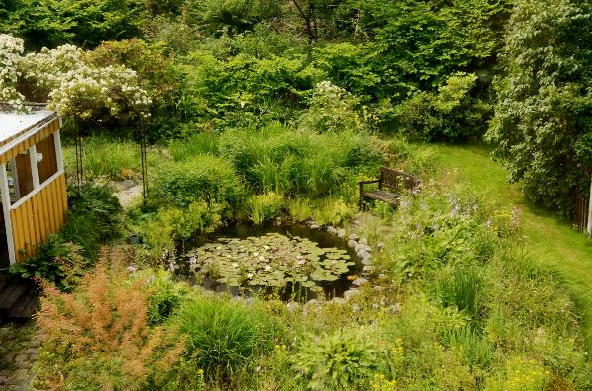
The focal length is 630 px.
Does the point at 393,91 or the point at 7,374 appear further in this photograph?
the point at 393,91

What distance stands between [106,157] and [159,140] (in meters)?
2.42

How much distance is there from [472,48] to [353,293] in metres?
9.70

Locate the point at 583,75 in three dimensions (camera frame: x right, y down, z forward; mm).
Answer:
(4985, -2078, 10859)

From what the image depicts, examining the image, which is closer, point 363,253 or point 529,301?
point 529,301

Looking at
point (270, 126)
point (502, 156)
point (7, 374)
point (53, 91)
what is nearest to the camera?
point (7, 374)

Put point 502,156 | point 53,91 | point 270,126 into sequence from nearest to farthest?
point 53,91, point 502,156, point 270,126

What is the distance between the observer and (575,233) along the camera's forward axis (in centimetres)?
1087

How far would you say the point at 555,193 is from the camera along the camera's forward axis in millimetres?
11383

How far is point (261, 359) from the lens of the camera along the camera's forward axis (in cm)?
739

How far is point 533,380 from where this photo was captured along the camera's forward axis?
643 cm

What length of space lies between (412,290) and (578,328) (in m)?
2.24

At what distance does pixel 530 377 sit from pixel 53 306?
524cm

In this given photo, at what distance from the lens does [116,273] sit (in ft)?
27.9

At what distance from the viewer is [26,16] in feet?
58.1

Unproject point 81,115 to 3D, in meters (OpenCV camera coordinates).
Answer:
(-3.74, -1.40, 10.92)

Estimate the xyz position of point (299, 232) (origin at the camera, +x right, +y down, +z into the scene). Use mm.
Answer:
(68, 723, 12250)

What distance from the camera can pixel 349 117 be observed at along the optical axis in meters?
15.2

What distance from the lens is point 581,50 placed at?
1103 centimetres

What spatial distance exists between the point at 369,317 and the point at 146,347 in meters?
3.18

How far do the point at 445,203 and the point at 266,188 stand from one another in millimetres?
3916

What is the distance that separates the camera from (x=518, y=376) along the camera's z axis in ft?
22.1
